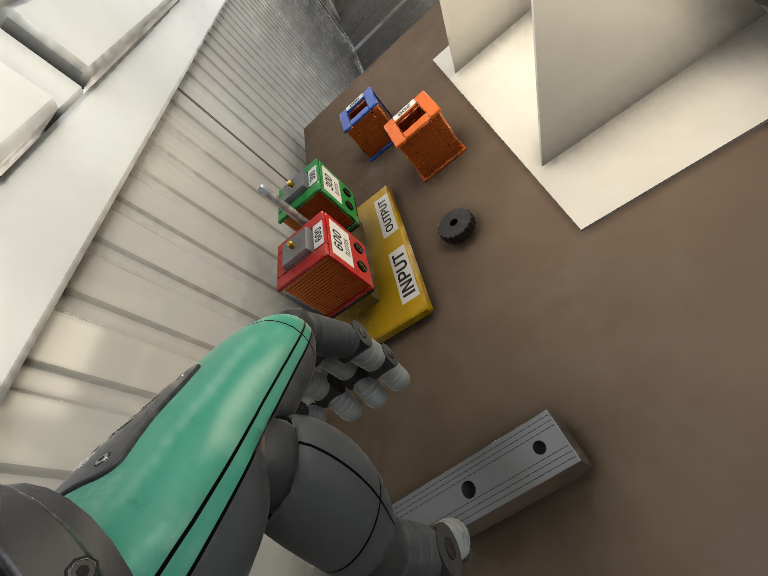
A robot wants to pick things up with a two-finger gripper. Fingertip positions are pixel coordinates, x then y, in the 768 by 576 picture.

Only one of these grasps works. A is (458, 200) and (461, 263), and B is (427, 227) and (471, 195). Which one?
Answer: A

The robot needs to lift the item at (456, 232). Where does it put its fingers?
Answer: [[436, 249], [485, 209]]

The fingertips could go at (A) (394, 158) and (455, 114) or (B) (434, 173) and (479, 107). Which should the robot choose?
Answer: A

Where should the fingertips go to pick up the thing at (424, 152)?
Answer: [[397, 161], [453, 113]]

